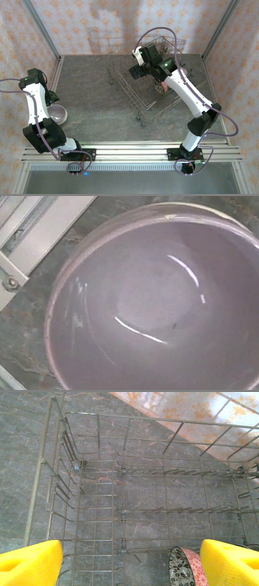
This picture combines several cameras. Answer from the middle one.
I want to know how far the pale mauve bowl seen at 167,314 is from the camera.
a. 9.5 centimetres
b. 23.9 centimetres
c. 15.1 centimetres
b
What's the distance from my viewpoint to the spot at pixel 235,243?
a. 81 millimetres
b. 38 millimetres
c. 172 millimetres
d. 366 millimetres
c
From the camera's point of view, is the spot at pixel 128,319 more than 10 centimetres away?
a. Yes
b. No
a
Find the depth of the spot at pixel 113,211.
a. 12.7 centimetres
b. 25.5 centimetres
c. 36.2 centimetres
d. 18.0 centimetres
b
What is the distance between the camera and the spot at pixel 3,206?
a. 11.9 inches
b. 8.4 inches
a
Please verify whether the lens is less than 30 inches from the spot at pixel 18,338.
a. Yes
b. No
a
